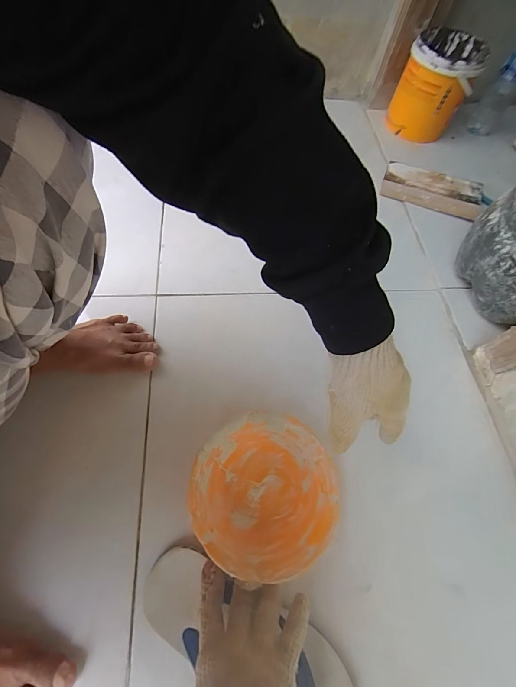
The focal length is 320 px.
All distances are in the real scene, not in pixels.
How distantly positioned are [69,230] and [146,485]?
34.7 cm

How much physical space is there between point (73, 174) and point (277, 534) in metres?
0.411

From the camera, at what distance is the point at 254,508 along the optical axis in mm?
405

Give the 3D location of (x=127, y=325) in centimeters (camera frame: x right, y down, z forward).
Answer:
(-20.3, -2.8, 48.3)

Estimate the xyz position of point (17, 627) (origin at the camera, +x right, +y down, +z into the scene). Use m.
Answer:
(-0.248, 0.291, 0.333)

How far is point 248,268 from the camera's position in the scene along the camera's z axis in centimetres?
53.1

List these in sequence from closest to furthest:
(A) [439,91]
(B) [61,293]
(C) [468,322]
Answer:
(B) [61,293] < (C) [468,322] < (A) [439,91]

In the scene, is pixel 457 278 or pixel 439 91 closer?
pixel 457 278

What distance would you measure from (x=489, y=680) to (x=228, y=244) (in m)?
0.650

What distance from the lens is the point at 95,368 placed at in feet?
1.435

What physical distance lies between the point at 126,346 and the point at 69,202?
0.306m

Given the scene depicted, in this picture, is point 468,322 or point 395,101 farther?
point 395,101

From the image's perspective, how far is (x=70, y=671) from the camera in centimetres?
32.1

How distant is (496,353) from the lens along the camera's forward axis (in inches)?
18.56

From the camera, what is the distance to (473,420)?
525mm

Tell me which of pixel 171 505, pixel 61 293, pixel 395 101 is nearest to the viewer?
pixel 61 293

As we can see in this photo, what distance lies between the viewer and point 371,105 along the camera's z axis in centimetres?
79.8

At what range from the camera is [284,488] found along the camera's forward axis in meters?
0.413

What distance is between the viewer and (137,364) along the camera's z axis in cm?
45.3

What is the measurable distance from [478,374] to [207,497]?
1.440ft

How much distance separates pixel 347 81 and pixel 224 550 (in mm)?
1083

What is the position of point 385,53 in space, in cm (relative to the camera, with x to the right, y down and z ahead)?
(28.7, -65.5, 69.4)

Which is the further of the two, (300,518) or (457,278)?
(457,278)
